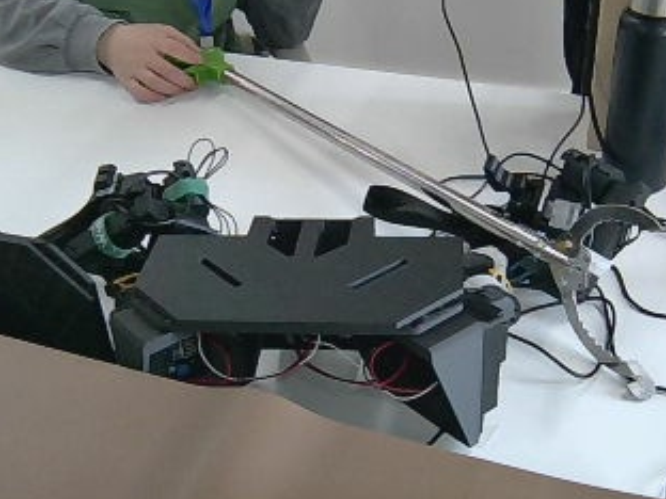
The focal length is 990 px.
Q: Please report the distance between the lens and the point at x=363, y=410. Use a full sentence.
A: The distance between the lens and the point at x=363, y=410 is 0.79 m.
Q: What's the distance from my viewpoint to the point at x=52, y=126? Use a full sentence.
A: In camera coordinates, the point at x=52, y=126 has a depth of 1.21 m.
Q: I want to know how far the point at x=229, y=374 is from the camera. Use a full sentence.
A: In this image, the depth of the point at x=229, y=374 is roughly 0.76 m.
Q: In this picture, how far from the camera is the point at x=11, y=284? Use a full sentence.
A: The z-distance from the camera to the point at x=11, y=284 is 0.77 m.
